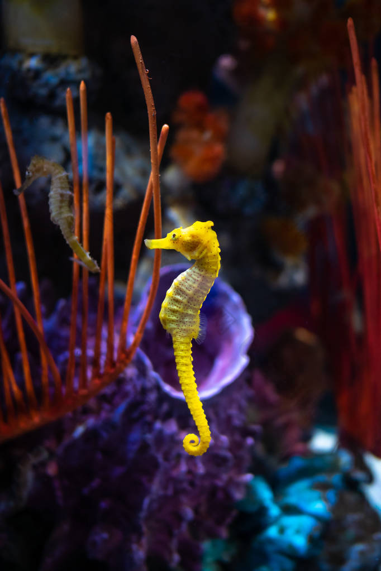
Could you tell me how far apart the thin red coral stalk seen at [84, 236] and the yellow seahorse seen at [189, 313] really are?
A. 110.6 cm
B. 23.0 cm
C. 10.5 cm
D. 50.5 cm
C
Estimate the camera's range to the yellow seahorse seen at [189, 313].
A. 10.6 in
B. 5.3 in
A
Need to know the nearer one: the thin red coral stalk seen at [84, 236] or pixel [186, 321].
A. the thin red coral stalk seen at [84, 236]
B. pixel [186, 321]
B
